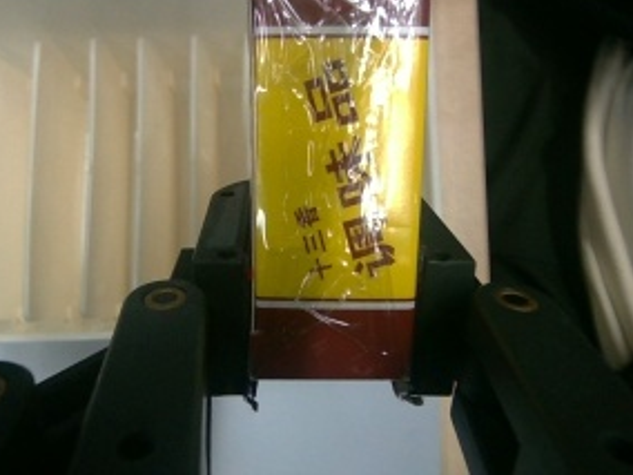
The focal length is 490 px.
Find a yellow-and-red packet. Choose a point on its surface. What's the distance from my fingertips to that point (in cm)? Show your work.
Where the fingertips would meet: at (308, 239), depth ≈ 11.4 cm
Yellow-and-red packet: at (339, 150), depth ≈ 7.3 cm
Forward = object depth - fingertip depth = 7.3 - 11.4 = -4.1 cm
Right of the fingertips ≈ 0.1 cm
Down from the fingertips ≈ -1.6 cm
Straight-line distance = √(forward² + right² + down²) = √((-4.1)² + 0.1² + (-1.6)²) = 4.4 cm
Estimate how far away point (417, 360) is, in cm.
8.0
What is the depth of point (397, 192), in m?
0.075
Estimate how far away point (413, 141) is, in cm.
7.3
